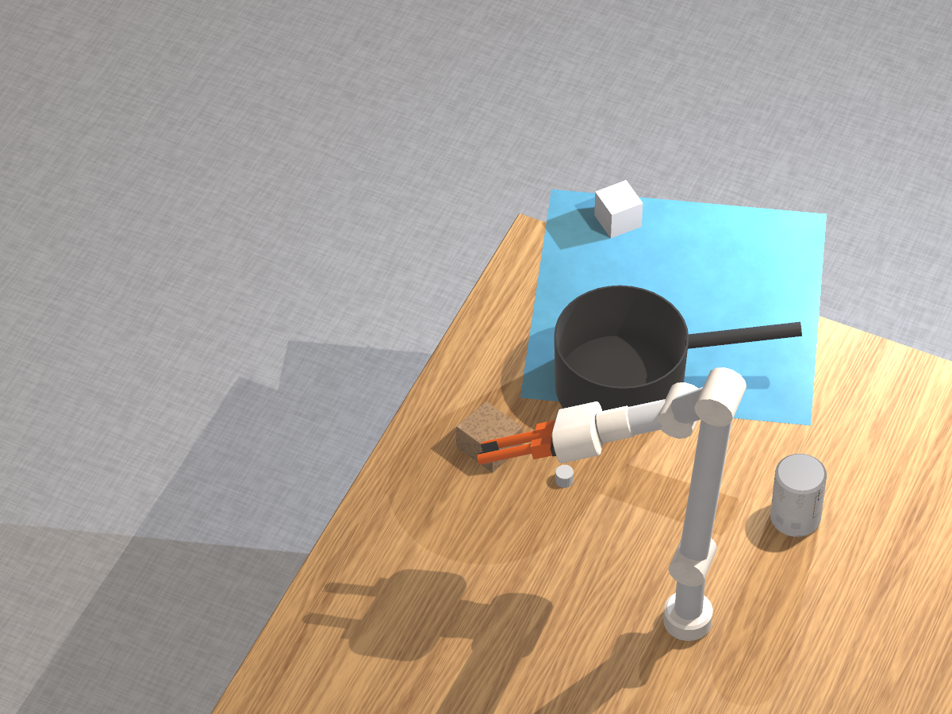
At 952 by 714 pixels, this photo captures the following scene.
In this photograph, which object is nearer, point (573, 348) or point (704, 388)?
point (704, 388)

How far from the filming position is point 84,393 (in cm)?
578.0

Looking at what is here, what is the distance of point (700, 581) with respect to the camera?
14.395 feet

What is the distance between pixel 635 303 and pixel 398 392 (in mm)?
1062

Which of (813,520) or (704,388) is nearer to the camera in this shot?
(704,388)

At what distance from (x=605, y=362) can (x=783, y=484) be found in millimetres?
409

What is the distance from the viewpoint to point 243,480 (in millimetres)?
5652

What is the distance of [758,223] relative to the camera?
501.1 cm

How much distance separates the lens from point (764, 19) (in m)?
6.39

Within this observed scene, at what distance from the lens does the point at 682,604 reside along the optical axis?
4.46 m

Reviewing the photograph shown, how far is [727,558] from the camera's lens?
459.6cm

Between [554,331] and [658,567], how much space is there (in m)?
0.40

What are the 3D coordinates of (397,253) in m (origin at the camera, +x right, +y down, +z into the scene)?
(-0.149, -0.196, 5.994)

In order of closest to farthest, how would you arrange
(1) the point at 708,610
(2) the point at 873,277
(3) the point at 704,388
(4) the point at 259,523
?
1. (3) the point at 704,388
2. (1) the point at 708,610
3. (4) the point at 259,523
4. (2) the point at 873,277

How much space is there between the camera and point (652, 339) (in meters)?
4.84

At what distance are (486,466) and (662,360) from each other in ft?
1.10

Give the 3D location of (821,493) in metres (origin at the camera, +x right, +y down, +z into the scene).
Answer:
(0.496, 0.197, 4.559)
